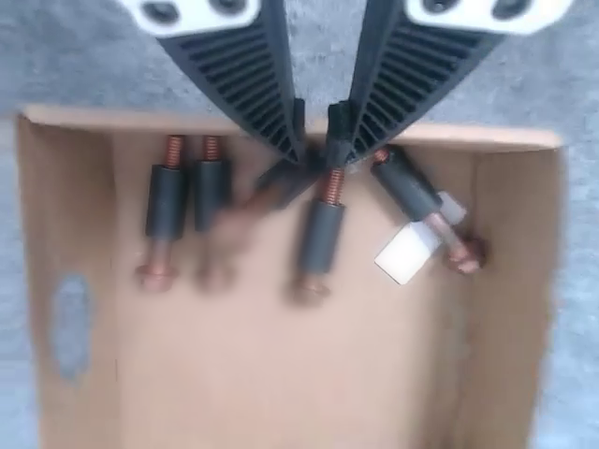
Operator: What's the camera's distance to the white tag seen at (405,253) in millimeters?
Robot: It's roughly 220 millimetres from the lens.
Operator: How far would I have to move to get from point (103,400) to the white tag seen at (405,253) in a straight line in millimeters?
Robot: 169 millimetres or so.
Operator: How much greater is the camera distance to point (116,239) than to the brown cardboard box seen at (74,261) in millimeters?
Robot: It's 35 millimetres farther away.
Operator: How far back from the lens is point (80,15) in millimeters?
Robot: The depth is 201 millimetres.
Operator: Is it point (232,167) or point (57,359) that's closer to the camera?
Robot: Point (57,359).
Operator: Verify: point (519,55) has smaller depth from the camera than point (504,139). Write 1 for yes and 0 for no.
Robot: 0
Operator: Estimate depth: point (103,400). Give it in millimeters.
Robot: That's 209 millimetres.
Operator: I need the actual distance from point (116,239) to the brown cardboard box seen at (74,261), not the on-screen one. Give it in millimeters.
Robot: Approximately 36 millimetres.
